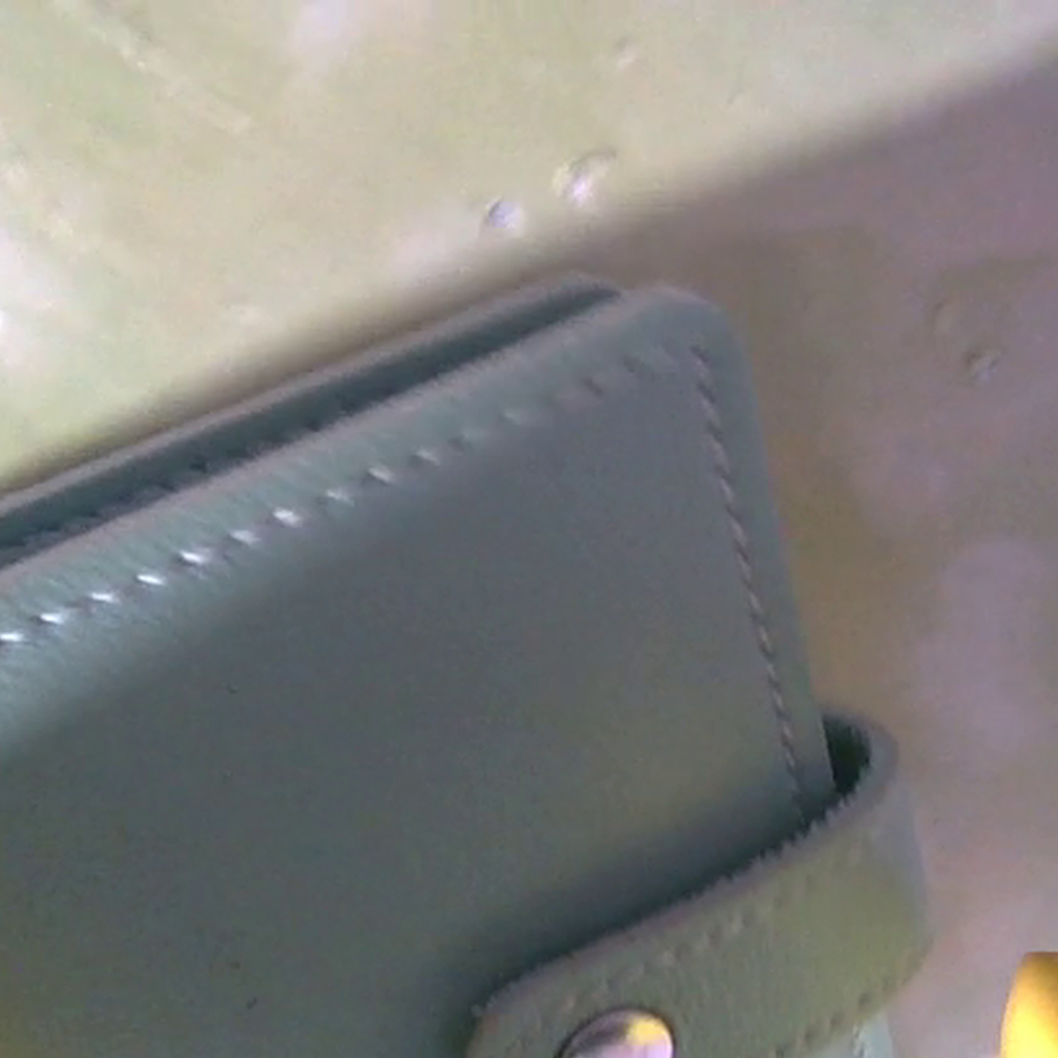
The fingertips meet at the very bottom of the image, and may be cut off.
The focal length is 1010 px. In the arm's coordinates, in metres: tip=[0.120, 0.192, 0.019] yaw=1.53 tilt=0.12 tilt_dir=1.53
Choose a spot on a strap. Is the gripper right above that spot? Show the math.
Strap: at (756, 971)
Where the gripper would land: (504, 1016)
Error right in the image ≈ 0.017 m
Error up in the image ≈ 0.017 m
Image right, in the arm's axes = (cos(yaw), sin(yaw)) = (cos(1.53), sin(1.53)) = (0.041, 0.999)
Image up, in the arm's axes = (-sin(yaw), cos(yaw)) = (-0.999, 0.041)
Move = error right × image right + error up × image up = 0.017 × (0.041, 0.999) + 0.017 × (-0.999, 0.041) = (-0.016, 0.018) m
New position = tip + move = (0.120, 0.192) + (-0.016, 0.018) = (0.104, 0.210) m
Length of the move = √((-0.016)² + 0.018²) = 0.024 m
Lined up (within 0.02 m)? 0.024 ≥ 0.02, so no
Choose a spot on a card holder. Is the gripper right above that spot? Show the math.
Card holder: at (337, 790)
Where the gripper would land: (504, 1016)
Error right in the image ≈ -0.012 m
Error up in the image ≈ 0.036 m
Image right, in the arm's axes = (cos(yaw), sin(yaw)) = (cos(1.53), sin(1.53)) = (0.041, 0.999)
Image up, in the arm's axes = (-sin(yaw), cos(yaw)) = (-0.999, 0.041)
Move = error right × image right + error up × image up = -0.012 × (0.041, 0.999) + 0.036 × (-0.999, 0.041) = (-0.036, -0.011) m
New position = tip + move = (0.120, 0.192) + (-0.036, -0.011) = (0.084, 0.181) m
Length of the move = √((-0.036)² + (-0.011)²) = 0.038 m
Lined up (within 0.02 m)? 0.038 ≥ 0.02, so no
